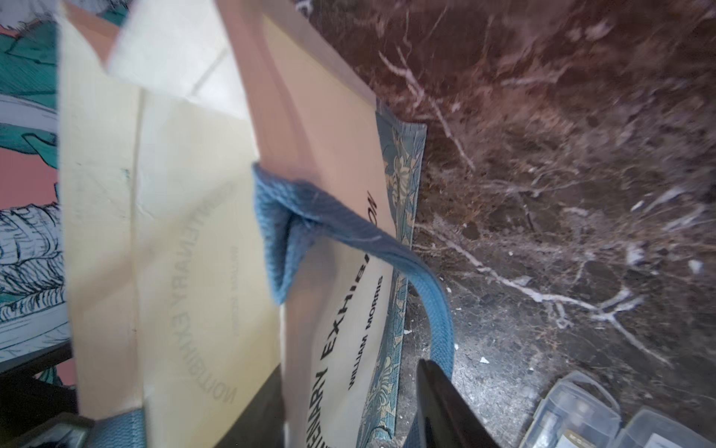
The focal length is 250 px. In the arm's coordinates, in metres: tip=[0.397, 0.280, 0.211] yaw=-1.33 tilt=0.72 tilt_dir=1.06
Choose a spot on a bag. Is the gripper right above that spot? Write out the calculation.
Bag: pixel (160, 230)
Going straight down, the gripper lands at: (457, 284)
Offset right in the image: about -0.185 m
Offset up in the image: about 0.049 m
Image right, in the arm's axes = (cos(yaw), sin(yaw)) = (cos(-1.33), sin(-1.33)) = (0.238, -0.971)
Image up, in the arm's axes = (-sin(yaw), cos(yaw)) = (0.971, 0.238)
Move = offset right * image right + offset up * image up = -0.185 * (0.238, -0.971) + 0.049 * (0.971, 0.238) = (0.004, 0.191) m
New position = tip + move = (0.397, 0.280) + (0.004, 0.191) = (0.401, 0.471) m
Distance to move = sqrt(0.004^2 + 0.191^2) = 0.191 m
Lined up (within 0.02 m)? 0.191 >= 0.02, so no
